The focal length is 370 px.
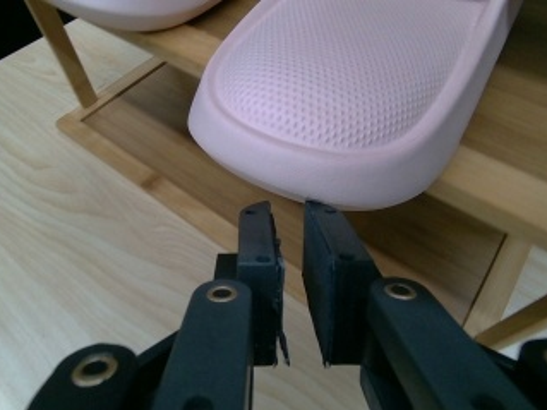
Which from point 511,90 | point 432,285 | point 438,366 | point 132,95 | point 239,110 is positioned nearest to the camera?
point 438,366

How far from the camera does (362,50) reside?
134 mm

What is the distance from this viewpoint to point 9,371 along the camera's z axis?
0.887ft

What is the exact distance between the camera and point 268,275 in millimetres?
79

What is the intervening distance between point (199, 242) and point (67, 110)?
0.251 meters

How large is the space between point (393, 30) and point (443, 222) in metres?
0.233

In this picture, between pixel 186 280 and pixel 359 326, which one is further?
pixel 186 280

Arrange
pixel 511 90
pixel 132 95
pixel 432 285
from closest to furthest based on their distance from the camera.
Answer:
pixel 511 90, pixel 432 285, pixel 132 95

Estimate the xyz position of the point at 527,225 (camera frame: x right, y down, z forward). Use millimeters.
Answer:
(83, 7, 125)

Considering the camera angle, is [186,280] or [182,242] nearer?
[186,280]

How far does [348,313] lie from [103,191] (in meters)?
0.342

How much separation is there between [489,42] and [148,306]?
28.1 centimetres

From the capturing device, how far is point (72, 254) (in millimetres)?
326

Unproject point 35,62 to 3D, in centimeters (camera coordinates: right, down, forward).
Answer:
(-32.0, -19.1, 48.3)

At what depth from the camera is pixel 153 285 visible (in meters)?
0.310

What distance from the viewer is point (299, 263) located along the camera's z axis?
31.3 cm

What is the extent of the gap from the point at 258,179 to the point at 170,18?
0.350ft

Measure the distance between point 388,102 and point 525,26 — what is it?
14.0 cm

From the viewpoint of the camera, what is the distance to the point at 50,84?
1.501 feet

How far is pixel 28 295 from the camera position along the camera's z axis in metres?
0.304

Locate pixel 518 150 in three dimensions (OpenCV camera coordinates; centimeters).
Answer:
(9.3, -2.1, 14.5)

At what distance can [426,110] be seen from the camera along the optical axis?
0.113 metres

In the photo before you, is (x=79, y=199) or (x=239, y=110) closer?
(x=239, y=110)
